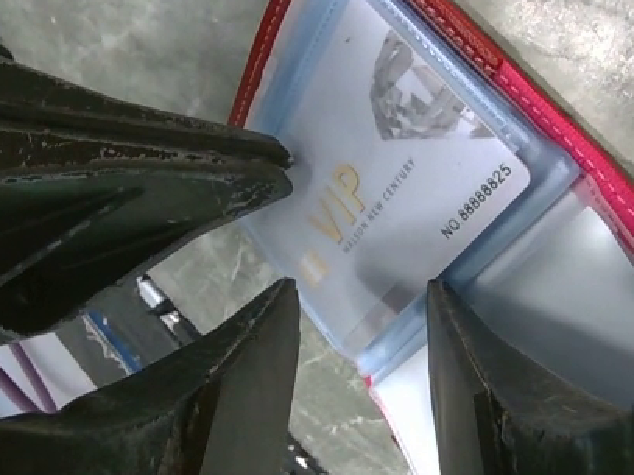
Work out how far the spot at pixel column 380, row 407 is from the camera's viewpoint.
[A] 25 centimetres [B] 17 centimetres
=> [B]
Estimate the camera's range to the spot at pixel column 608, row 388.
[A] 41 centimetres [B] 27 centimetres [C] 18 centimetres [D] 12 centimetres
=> [D]
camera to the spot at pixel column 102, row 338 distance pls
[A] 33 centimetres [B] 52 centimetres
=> [A]
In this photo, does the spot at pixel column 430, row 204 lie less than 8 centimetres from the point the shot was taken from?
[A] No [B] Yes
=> [A]
